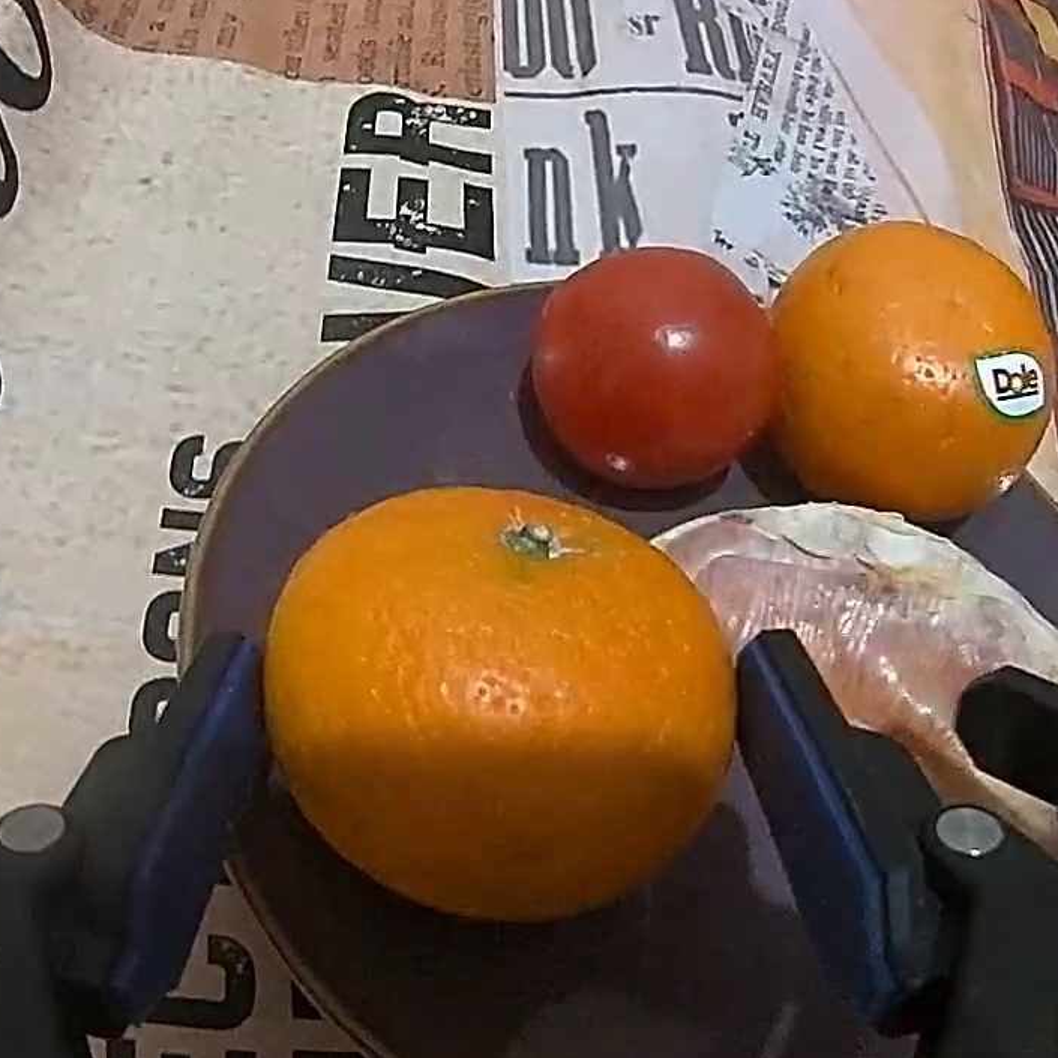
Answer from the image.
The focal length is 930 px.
Using screen coordinates where y increases downward, is the dy needed to move a cursor from the tomato seen at 652,347 to the peeled pomelo segment positive or negative?
Positive
Drawing a vertical line through the mandarin seen at 501,700, how many of the peeled pomelo segment and the mandarin seen at 501,700 lie strictly to its left in the picture: none or one?
None
For a vector drawn from the mandarin seen at 501,700 to the peeled pomelo segment in image coordinates, does its horizontal component point left or right?
Right
